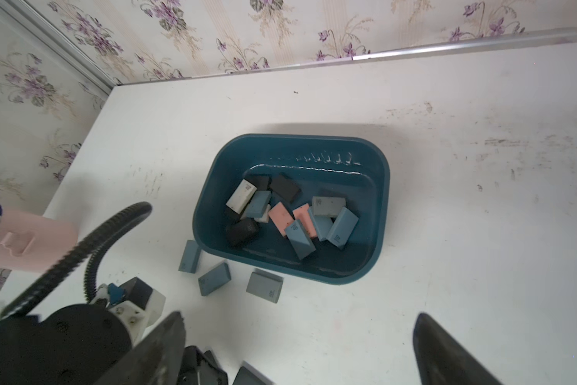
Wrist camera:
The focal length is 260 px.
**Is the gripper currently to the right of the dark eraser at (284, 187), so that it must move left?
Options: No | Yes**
Yes

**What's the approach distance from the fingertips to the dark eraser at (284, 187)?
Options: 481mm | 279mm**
279mm

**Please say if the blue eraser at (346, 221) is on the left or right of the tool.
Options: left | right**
right

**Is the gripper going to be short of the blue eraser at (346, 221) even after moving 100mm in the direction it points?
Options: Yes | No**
Yes

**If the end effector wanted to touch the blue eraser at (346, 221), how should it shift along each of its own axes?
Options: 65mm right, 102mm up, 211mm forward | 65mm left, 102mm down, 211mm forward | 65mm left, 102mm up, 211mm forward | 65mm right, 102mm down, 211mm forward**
65mm right, 102mm down, 211mm forward

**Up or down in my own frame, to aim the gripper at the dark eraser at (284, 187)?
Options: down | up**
down

